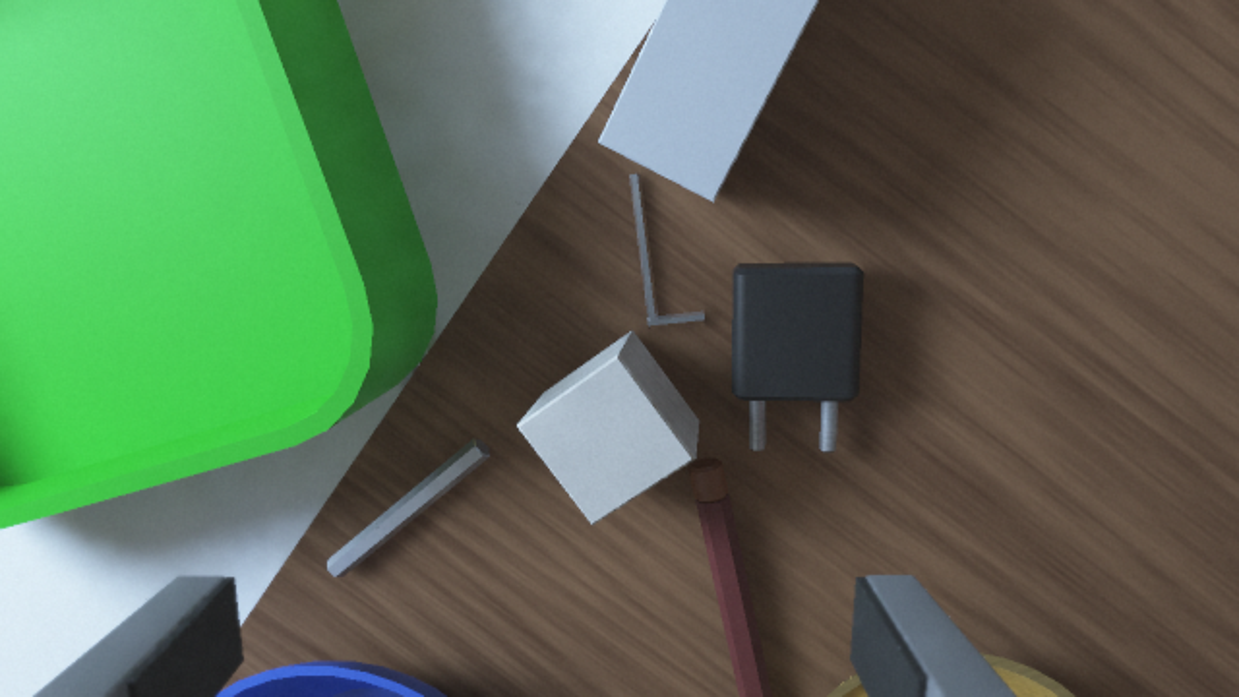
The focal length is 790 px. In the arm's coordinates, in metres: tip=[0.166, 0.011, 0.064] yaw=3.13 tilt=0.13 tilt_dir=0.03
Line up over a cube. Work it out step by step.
Cube: at (612, 428)
Spot straight below the gripper: (626, 419)
Gap right in the picture ≈ -0.003 m
Gap up in the picture ≈ -0.003 m
Picture right, in the arm's axes = (cos(yaw), sin(yaw)) = (cos(3.13), sin(3.13)) = (-1.000, 0.012)
Picture up, in the arm's axes = (-sin(yaw), cos(yaw)) = (-0.012, -1.000)
Move = gap right × picture right + gap up × picture up = -0.003 × (-1.000, 0.012) + (-0.003) × (-0.012, -1.000) = (0.003, 0.003) m
New position = tip + move = (0.166, 0.011) + (0.003, 0.003) = (0.169, 0.014) m
Distance to move = √(0.003² + 0.003²) = 0.004 m
Already lined up (within 0.02 m)? 0.004 < 0.02, so yes
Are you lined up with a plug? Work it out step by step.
Plug: at (796, 339)
Spot straight below the gripper: (626, 419)
Gap right in the picture ≈ 0.042 m
Gap up in the picture ≈ 0.017 m
Picture right, in the arm's axes = (cos(yaw), sin(yaw)) = (cos(3.13), sin(3.13)) = (-1.000, 0.012)
Picture up, in the arm's axes = (-sin(yaw), cos(yaw)) = (-0.012, -1.000)
Move = gap right × picture right + gap up × picture up = 0.042 × (-1.000, 0.012) + 0.017 × (-0.012, -1.000) = (-0.042, -0.016) m
New position = tip + move = (0.166, 0.011) + (-0.042, -0.016) = (0.124, -0.005) m
Distance to move = √((-0.042)² + (-0.016)²) = 0.045 m
Lined up (within 0.02 m)? 0.045 ≥ 0.02, so no
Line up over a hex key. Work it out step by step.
Hex key: at (647, 266)
Spot straight below the gripper: (626, 419)
Gap right in the picture ≈ 0.003 m
Gap up in the picture ≈ 0.034 m
Picture right, in the arm's axes = (cos(yaw), sin(yaw)) = (cos(3.13), sin(3.13)) = (-1.000, 0.012)
Picture up, in the arm's axes = (-sin(yaw), cos(yaw)) = (-0.012, -1.000)
Move = gap right × picture right + gap up × picture up = 0.003 × (-1.000, 0.012) + 0.034 × (-0.012, -1.000) = (-0.003, -0.034) m
New position = tip + move = (0.166, 0.011) + (-0.003, -0.034) = (0.163, -0.023) m
Distance to move = √((-0.003)² + (-0.034)²) = 0.034 m
Already lined up (within 0.02 m)? 0.034 ≥ 0.02, so no
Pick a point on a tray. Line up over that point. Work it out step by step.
Tray: at (190, 242)
Spot straight below the gripper: (626, 419)
Gap right in the picture ≈ -0.131 m
Gap up in the picture ≈ 0.038 m
Picture right, in the arm's axes = (cos(yaw), sin(yaw)) = (cos(3.13), sin(3.13)) = (-1.000, 0.012)
Picture up, in the arm's axes = (-sin(yaw), cos(yaw)) = (-0.012, -1.000)
Move = gap right × picture right + gap up × picture up = -0.131 × (-1.000, 0.012) + 0.038 × (-0.012, -1.000) = (0.131, -0.040) m
New position = tip + move = (0.166, 0.011) + (0.131, -0.040) = (0.297, -0.029) m
Distance to move = √(0.131² + (-0.040)²) = 0.137 m
Already lined up (within 0.02 m)? 0.137 ≥ 0.02, so no
